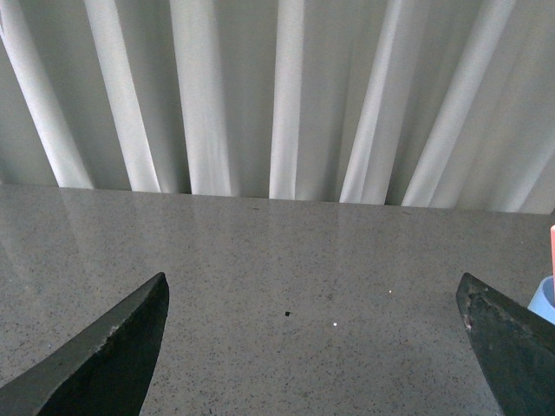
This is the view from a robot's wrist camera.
1. Is the cup at (542, 305) to the gripper's left or to its right?
Right.
2. vertical offset of the cup at (542, 305) from the tool axis in the gripper's own frame?
163 millimetres down.
3. How far forward is the cup at (542, 305), measured from the fingertips along where the gripper points?
Around 154 millimetres.
